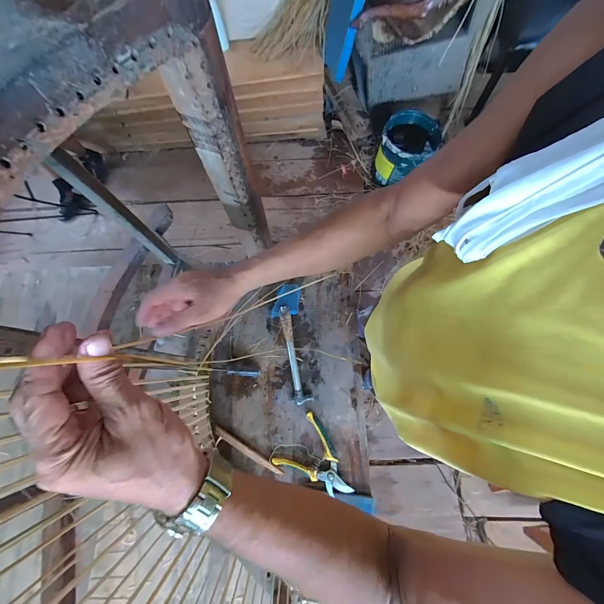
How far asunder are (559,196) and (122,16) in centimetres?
31.0

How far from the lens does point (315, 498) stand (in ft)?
0.911

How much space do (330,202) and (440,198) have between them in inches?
52.77

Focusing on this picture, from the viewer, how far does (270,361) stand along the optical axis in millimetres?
699

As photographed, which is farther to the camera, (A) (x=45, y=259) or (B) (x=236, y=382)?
(A) (x=45, y=259)

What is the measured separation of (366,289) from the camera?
1.444 metres

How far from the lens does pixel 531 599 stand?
0.579 ft

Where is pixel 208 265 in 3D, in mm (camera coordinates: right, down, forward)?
(-256, -101, 764)

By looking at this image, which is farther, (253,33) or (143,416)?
(253,33)

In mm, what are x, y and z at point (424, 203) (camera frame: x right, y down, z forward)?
(138, -111, 312)

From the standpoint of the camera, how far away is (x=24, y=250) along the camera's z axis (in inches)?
63.10

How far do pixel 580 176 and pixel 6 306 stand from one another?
1.151 meters

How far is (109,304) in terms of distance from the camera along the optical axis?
715mm

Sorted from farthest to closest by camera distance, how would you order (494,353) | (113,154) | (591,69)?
(113,154), (494,353), (591,69)

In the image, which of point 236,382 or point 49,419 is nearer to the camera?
point 49,419

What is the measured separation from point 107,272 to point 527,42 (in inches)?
73.07

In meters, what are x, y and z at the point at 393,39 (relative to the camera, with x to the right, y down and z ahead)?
(0.430, -1.235, 1.310)

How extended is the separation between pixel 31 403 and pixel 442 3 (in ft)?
5.495

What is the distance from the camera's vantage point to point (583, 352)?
6.51 inches

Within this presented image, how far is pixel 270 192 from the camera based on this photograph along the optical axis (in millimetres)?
1607

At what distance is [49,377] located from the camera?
0.570 feet

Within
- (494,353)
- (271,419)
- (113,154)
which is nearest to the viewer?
(494,353)

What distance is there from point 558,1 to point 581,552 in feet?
7.114
